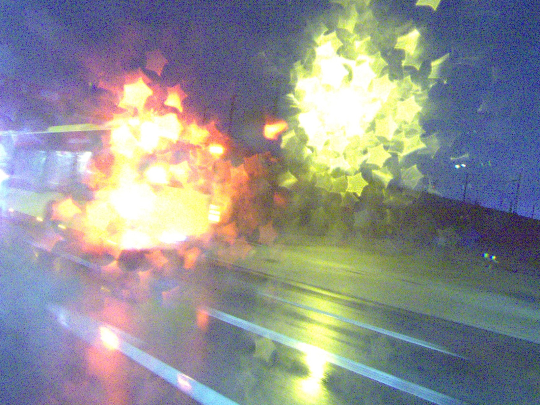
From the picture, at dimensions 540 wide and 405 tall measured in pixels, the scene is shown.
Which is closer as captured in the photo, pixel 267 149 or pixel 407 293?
pixel 407 293

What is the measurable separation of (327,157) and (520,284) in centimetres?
1499

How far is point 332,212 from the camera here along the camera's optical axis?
3101 cm

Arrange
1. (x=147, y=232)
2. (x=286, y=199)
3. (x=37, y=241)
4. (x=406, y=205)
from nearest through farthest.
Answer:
(x=147, y=232), (x=37, y=241), (x=286, y=199), (x=406, y=205)

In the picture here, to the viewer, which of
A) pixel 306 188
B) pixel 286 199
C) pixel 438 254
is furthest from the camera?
pixel 306 188

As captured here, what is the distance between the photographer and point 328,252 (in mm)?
14828

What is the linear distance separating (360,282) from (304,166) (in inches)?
1221

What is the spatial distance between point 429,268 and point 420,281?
3737 mm

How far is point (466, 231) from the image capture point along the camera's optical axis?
46.8m

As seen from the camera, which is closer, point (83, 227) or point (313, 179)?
point (83, 227)

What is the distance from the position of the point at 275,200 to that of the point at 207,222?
19.9 meters

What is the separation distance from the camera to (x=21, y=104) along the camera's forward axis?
24736mm

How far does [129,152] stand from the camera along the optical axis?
6.64m

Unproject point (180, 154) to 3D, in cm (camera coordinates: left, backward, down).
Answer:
(192, -722, -99)

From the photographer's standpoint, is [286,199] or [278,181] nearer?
[286,199]

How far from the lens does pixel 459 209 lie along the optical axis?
2055 inches

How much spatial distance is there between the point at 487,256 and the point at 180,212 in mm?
23836

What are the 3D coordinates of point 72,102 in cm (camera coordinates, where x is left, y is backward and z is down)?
(1542, -2660, -754)

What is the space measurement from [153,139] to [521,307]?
938 cm

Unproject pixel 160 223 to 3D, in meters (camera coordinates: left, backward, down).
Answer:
(2.27, -6.94, 0.42)

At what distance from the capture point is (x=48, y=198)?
8.81m

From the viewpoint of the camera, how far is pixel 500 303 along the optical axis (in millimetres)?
8084

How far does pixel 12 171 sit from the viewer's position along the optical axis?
10.7m
